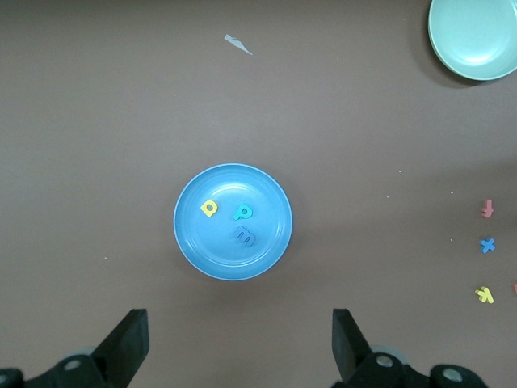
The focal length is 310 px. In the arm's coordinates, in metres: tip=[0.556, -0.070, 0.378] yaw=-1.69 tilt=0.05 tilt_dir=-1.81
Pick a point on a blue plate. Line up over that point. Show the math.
Blue plate: at (232, 213)
Going straight down, the gripper lands at: (243, 213)
Error right in the image ≈ -0.019 m
Error up in the image ≈ 0.000 m
Image right, in the arm's axes = (cos(yaw), sin(yaw)) = (cos(-1.69), sin(-1.69)) = (-0.119, -0.993)
Image up, in the arm's axes = (-sin(yaw), cos(yaw)) = (0.993, -0.119)
Move = error right × image right + error up × image up = -0.019 × (-0.119, -0.993) + 0.000 × (0.993, -0.119) = (0.002, 0.019) m
New position = tip + move = (0.556, -0.070) + (0.002, 0.019) = (0.558, -0.051) m
Distance to move = √(0.002² + 0.019²) = 0.019 m
Lined up before moving (within 0.02 m)? 0.019 < 0.02, so yes
